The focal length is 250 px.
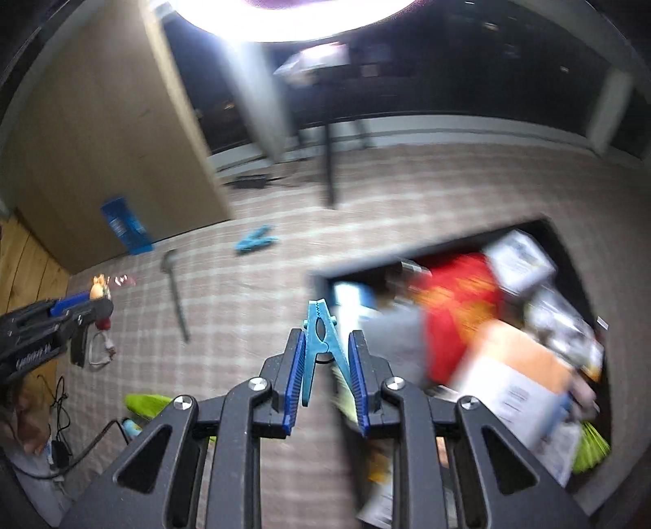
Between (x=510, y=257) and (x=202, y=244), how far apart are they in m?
0.413

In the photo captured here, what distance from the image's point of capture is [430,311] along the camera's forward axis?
213mm

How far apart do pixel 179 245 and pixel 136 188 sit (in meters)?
0.120

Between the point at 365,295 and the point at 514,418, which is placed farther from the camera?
the point at 365,295

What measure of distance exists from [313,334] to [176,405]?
7.2 centimetres

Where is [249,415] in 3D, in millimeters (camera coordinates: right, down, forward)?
(-23, 43, 63)

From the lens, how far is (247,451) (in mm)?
49

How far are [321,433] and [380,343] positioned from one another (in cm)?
12.3

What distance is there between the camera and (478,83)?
1.109 feet

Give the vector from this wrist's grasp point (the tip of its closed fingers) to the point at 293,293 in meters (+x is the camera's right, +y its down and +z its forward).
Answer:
(-0.040, -0.009, 0.161)

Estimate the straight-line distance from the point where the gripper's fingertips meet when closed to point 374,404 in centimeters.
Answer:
5.9

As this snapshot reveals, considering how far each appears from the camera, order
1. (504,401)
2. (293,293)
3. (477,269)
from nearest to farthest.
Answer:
(504,401), (477,269), (293,293)

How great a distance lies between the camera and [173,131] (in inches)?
9.27

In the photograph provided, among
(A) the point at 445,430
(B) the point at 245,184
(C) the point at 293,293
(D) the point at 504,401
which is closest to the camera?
(A) the point at 445,430

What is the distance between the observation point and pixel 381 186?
34.4 centimetres

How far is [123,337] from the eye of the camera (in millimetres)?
295

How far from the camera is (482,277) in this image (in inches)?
8.51

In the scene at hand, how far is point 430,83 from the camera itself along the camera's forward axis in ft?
1.137

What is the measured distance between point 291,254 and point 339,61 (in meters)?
0.244

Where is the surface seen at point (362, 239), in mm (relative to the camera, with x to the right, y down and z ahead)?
(44, -38, 309)

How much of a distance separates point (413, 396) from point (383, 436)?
0.016 metres

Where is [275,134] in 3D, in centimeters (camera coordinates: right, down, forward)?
(-8.3, -22.1, 36.1)

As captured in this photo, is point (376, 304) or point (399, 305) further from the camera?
point (376, 304)

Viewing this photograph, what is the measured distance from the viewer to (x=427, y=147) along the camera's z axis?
37.4 cm

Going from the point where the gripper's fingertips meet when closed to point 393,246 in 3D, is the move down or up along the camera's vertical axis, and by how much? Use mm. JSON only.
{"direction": "up", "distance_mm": 66}

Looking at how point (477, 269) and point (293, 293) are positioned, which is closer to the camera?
point (477, 269)

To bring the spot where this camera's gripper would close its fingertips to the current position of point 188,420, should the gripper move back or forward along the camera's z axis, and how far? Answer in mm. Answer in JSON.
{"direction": "back", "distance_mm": 72}
